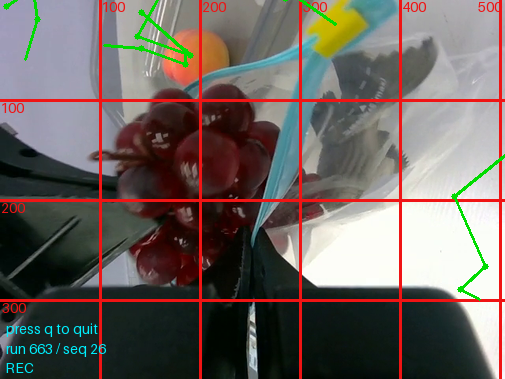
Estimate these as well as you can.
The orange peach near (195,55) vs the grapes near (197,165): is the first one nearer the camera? nope
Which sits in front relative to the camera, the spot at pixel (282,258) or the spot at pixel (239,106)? the spot at pixel (282,258)
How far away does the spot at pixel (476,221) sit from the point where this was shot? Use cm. 25.2 cm
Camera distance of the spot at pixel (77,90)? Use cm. 59.8 cm
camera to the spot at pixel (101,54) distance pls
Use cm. 60.9 cm
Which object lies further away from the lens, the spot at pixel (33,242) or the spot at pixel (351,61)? the spot at pixel (351,61)
